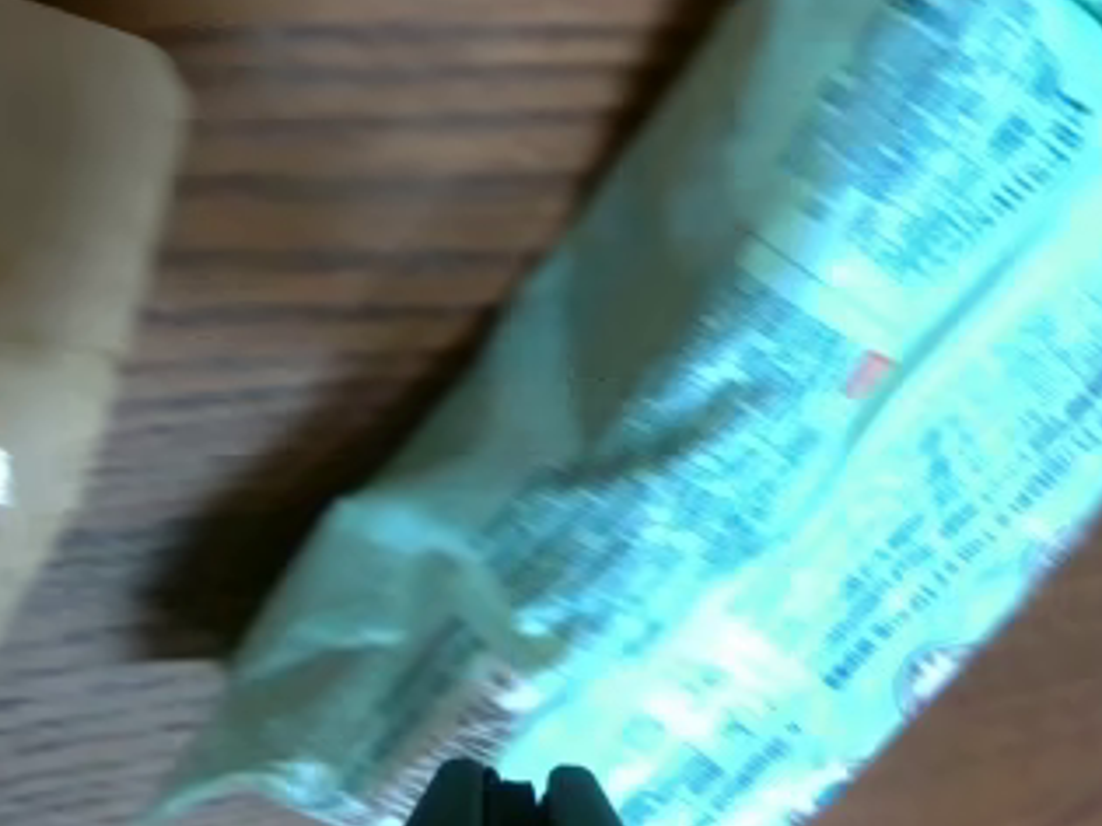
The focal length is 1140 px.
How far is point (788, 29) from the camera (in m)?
0.099
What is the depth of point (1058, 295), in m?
0.107
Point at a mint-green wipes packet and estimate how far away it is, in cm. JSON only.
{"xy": [872, 323], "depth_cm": 10.1}
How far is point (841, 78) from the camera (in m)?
0.095
